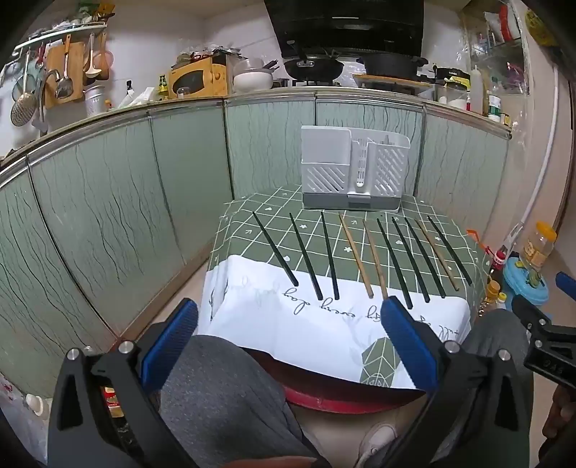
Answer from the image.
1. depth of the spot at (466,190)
71.5 cm
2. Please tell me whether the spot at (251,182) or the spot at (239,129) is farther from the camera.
the spot at (251,182)
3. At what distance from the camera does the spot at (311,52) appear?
91.3 cm
